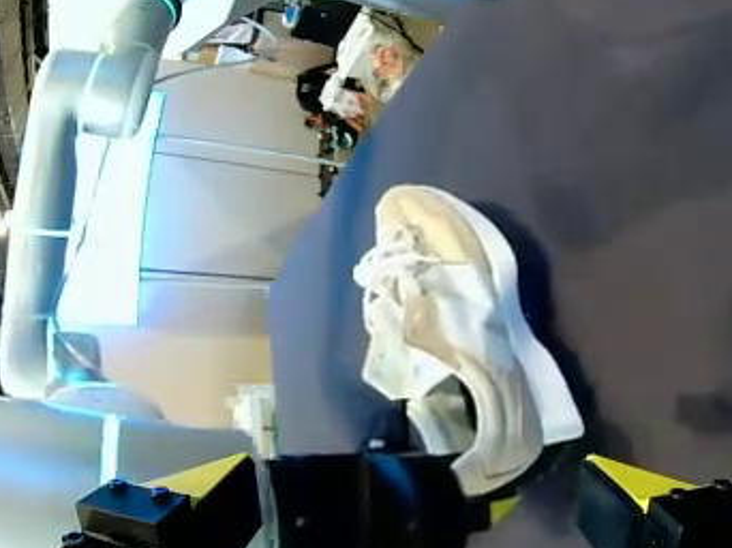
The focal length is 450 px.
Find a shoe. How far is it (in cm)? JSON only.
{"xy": [456, 335], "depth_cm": 31.7}
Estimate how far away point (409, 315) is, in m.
0.332
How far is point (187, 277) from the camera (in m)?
2.143
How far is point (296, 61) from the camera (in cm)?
279.2
